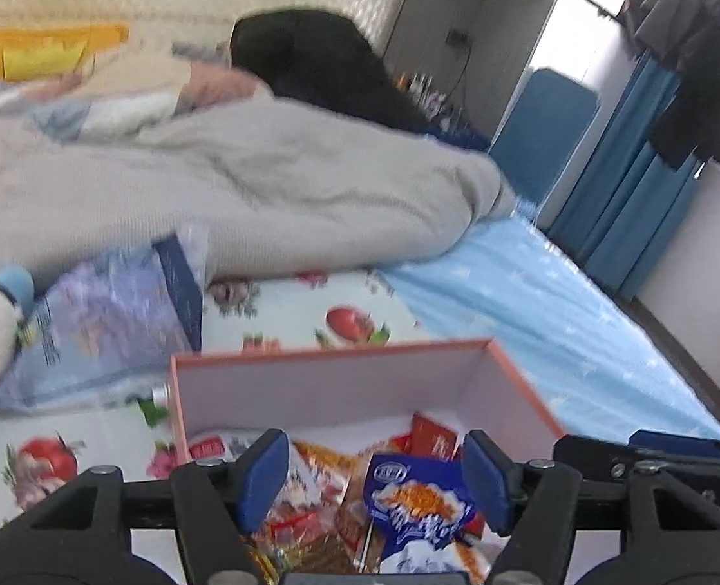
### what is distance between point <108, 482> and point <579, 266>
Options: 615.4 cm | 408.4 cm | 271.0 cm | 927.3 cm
271.0 cm

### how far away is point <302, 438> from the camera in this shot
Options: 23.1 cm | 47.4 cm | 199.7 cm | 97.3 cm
47.4 cm

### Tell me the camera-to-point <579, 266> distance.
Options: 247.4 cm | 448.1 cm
247.4 cm

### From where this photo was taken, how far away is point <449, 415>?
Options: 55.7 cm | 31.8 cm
55.7 cm

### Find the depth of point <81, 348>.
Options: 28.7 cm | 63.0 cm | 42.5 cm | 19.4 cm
42.5 cm

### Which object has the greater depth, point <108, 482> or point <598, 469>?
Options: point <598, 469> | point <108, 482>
point <598, 469>

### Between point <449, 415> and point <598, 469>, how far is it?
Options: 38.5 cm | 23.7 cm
38.5 cm

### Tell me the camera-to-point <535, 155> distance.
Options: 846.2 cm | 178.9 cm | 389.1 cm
178.9 cm

